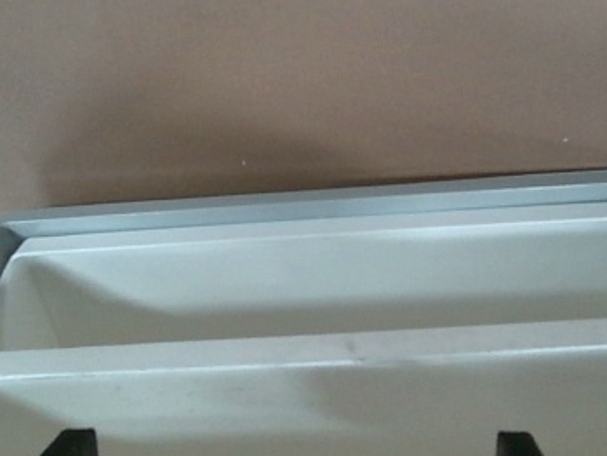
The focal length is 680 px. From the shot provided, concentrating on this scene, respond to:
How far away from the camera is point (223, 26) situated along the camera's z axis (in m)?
0.241

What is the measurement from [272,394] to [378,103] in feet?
0.376

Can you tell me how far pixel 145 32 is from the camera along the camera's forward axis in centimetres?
24.4

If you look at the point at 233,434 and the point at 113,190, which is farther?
the point at 113,190

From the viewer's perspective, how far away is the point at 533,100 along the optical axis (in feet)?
0.799

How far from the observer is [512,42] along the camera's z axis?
23.3cm

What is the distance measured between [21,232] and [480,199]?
179 millimetres

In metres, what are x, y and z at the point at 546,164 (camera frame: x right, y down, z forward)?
(0.095, -0.025, 0.257)

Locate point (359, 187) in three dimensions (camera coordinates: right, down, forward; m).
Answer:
(0.022, -0.016, 0.268)

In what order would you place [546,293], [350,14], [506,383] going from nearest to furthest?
[506,383] < [350,14] < [546,293]

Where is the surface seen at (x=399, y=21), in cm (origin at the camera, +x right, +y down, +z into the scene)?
(3.4, -7.2, 23.3)

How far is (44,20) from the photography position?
24.6cm

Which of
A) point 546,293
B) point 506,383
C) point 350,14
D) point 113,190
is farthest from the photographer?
point 113,190

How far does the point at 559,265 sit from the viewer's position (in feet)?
0.824

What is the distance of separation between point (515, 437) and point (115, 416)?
0.390 ft

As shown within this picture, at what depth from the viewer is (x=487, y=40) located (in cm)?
23.4

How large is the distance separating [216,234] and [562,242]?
13.0 cm

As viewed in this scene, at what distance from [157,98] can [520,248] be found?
14.8 cm

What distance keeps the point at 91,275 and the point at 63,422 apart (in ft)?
0.244

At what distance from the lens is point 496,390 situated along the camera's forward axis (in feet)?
0.625

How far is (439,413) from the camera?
195mm

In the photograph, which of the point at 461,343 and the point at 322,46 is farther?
the point at 322,46
